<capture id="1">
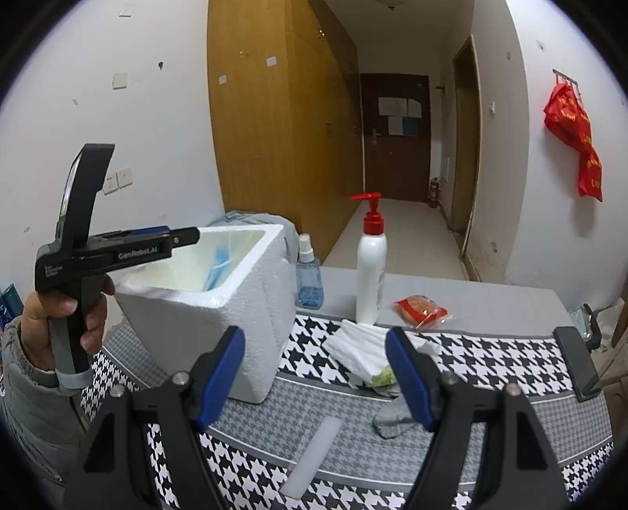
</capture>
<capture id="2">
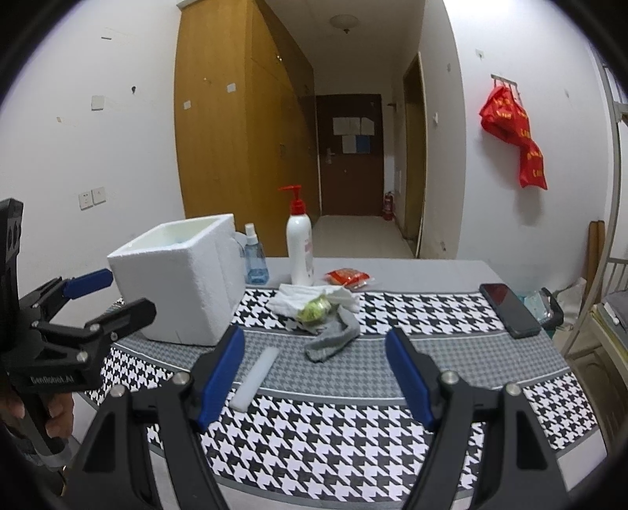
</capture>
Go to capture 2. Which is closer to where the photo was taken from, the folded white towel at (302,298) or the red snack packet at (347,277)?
folded white towel

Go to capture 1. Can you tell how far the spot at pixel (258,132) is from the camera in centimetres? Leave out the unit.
123.8

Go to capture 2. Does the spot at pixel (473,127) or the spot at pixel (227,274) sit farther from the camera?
spot at pixel (473,127)

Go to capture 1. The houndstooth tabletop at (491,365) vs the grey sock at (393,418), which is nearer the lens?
grey sock

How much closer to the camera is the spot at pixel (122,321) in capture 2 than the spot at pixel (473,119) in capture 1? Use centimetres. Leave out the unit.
161.1

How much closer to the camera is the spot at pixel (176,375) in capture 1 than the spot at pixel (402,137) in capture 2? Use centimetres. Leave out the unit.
249.7

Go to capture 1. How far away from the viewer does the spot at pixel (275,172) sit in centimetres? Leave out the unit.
134.6

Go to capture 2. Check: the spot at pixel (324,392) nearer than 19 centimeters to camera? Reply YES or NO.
NO.

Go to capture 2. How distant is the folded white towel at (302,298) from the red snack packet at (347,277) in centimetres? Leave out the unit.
12.9

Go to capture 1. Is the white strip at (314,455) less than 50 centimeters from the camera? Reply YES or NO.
YES.

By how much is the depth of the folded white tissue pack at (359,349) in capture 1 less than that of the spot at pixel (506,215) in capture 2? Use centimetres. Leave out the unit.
78.8

